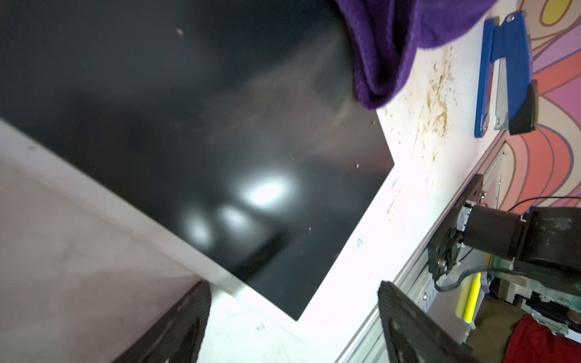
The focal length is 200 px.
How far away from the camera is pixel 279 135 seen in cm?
10.4

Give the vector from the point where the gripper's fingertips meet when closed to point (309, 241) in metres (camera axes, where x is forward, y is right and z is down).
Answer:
(0.038, 0.012, -0.012)

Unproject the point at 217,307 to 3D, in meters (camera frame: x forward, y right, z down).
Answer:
(0.102, -0.037, 0.060)

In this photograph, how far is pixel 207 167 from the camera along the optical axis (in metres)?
0.09

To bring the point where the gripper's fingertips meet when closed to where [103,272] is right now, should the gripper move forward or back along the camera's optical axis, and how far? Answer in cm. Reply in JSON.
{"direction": "back", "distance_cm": 2.2}

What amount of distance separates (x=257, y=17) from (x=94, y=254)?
4.13 inches

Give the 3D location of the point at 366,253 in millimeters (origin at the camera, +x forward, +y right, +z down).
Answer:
(181, 67, 62)

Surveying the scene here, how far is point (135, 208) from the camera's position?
75mm

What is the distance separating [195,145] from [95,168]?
3.1 cm

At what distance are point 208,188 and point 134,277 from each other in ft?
0.14

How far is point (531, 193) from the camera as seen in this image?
1.570 ft

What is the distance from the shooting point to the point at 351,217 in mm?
156

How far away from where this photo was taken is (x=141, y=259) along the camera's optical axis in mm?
79

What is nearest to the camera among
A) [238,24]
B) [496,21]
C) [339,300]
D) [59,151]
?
[59,151]

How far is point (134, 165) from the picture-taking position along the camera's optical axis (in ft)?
0.23

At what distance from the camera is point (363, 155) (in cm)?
15.1

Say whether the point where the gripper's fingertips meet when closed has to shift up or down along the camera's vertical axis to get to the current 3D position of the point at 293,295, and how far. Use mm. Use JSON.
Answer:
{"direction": "down", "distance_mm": 21}

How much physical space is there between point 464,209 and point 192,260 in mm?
371

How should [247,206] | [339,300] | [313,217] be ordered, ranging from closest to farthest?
[247,206] → [313,217] → [339,300]

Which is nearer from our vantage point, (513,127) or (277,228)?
(277,228)

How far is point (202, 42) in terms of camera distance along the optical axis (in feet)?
0.25

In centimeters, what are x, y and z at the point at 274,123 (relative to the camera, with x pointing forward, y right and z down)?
(10.1, -0.8, -2.6)

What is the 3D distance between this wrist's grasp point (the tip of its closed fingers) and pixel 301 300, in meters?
0.05

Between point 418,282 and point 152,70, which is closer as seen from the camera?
point 152,70

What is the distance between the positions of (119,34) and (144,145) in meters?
0.03

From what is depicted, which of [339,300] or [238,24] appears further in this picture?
[339,300]

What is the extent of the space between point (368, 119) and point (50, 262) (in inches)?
6.67
